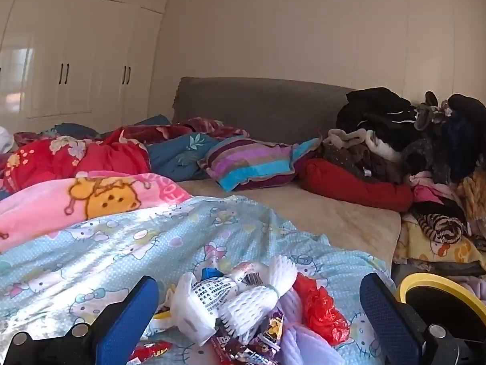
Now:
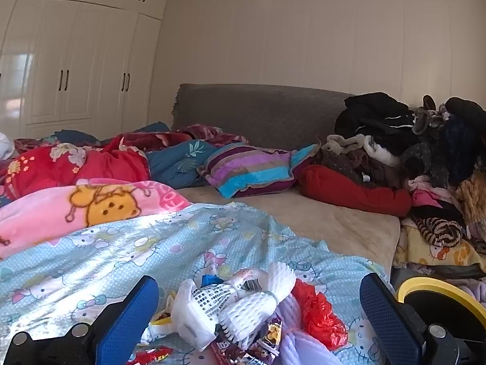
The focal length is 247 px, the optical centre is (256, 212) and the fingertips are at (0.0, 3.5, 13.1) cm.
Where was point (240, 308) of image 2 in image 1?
[241, 302]
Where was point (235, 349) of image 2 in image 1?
[235, 344]
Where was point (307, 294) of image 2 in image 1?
[308, 288]
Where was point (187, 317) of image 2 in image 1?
[187, 311]
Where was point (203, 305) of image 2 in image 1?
[203, 299]
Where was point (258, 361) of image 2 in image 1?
[258, 356]
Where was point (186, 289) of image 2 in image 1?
[186, 282]
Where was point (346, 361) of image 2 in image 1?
[347, 356]
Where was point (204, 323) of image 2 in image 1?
[204, 317]
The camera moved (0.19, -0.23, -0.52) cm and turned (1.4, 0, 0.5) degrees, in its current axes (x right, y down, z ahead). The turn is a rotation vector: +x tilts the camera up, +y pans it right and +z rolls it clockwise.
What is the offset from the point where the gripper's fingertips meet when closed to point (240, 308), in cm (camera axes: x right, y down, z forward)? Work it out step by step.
In image 1: (241, 302)
Lens distortion: small
Without the rotation = (241, 302) rotated by (-1.4, 0, -0.5) degrees = (242, 309)
Parallax in x = 242 - 240 = 2 px, too small to triangulate
Estimated depth ≈ 26.5 cm
Right of the camera ≈ -1.8 cm
Down from the camera ≈ 10.8 cm
Offset = (right, down, depth) - fingertips = (-1.8, 10.8, 26.5) - (0.0, 3.5, 13.1) = (-1.8, 7.3, 13.4) cm
Between the fingers? no
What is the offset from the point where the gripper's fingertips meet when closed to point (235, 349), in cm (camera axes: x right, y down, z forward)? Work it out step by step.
In image 1: (235, 344)
Lens distortion: too large to triangulate
Estimated depth ≈ 23.8 cm
Right of the camera ≈ -2.3 cm
Down from the camera ≈ 14.8 cm
Offset = (right, down, depth) - fingertips = (-2.3, 14.8, 23.8) - (0.0, 3.5, 13.1) = (-2.3, 11.3, 10.7) cm
Between the fingers? no
